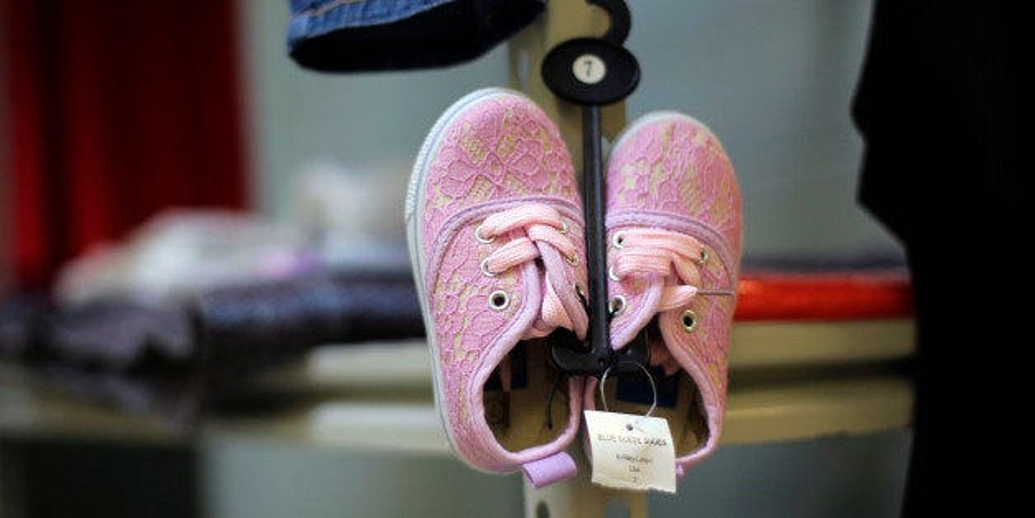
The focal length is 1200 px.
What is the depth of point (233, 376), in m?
0.624
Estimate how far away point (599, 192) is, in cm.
49.0
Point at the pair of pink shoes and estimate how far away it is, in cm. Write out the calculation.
Location: (541, 276)
Opposite edges: (531, 101), (574, 470)
Apparent size = sqrt((574 - 531)^2 + (470 - 101)^2) = 371 px
True size ≈ 14.7 cm
Distance = focal length * true size / apparent size = 1200 * 14.7 / 371 = 47.5 cm
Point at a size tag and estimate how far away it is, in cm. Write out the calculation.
Location: (632, 451)
Opposite edges: (585, 423), (674, 479)
Apparent size = sqrt((674 - 585)^2 + (479 - 423)^2) = 105 px
True size ≈ 3.9 cm
Distance = focal length * true size / apparent size = 1200 * 3.9 / 105 = 44.6 cm
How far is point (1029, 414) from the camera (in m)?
0.515
